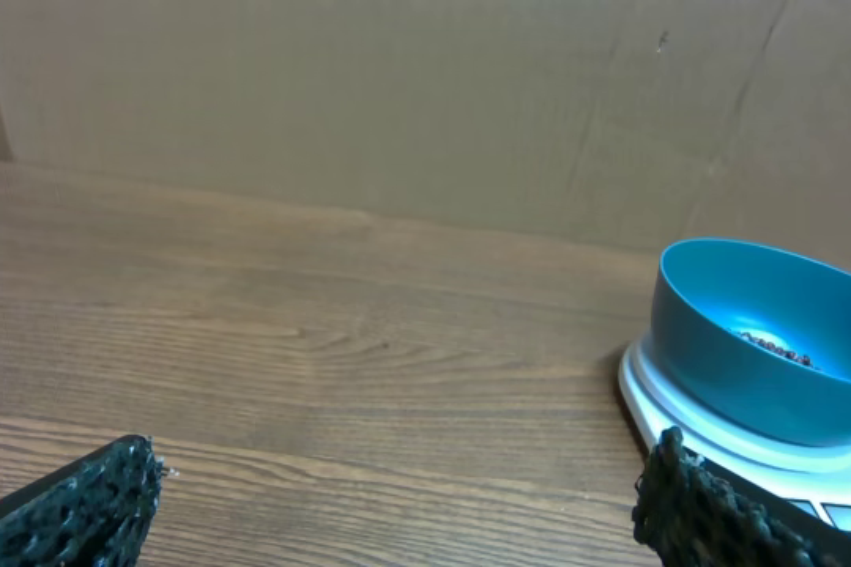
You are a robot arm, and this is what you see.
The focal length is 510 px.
[request] Could you work out how far sideways the hand has to go to line up with the scale @ (842,482) in cm?
[reply] right by 25.6 cm
[request] Could you work out how far sideways the hand has to go to line up with the bowl @ (738,285) in cm?
[reply] right by 25.6 cm
[request] how far is the scale @ (842,482) in front of gripper along the direction its pointing
(Unit: cm)
[reply] 14.7 cm
[request] How much up-down offset separates the scale @ (842,482) from the TCP's approach line in the tool frame in cm?
[reply] down by 16.4 cm
[request] How far does the hand have to reach forward to get level with the bowl @ (738,285) in cm?
[reply] 28.4 cm
